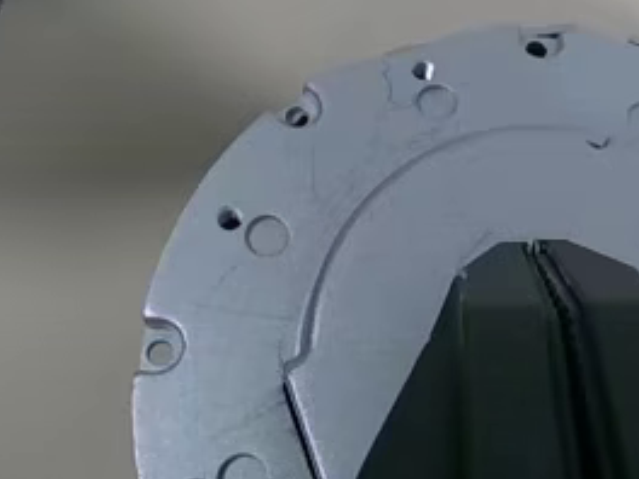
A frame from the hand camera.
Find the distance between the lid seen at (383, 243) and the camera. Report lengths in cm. 10.4 centimetres
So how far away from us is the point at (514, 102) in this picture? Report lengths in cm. 11.1 centimetres
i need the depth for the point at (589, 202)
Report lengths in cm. 10.6 centimetres
